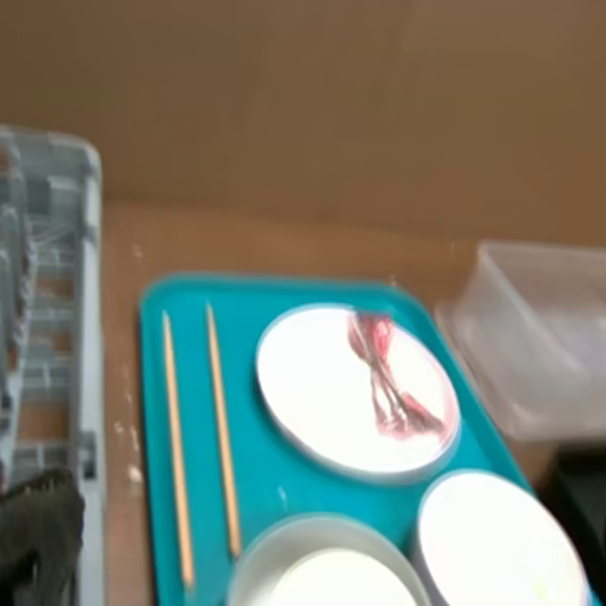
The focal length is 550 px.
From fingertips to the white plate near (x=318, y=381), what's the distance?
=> About 15.6 inches
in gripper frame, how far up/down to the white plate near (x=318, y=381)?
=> 8.0 inches down
